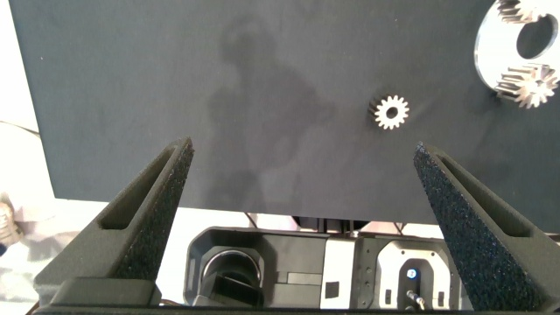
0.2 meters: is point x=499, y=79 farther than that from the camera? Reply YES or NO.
YES

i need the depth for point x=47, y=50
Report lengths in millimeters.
312

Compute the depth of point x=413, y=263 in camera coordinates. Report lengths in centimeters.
53.0

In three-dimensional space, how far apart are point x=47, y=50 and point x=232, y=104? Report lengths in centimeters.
21.0

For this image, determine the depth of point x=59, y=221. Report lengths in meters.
1.279

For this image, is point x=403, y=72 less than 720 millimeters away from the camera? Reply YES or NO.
YES

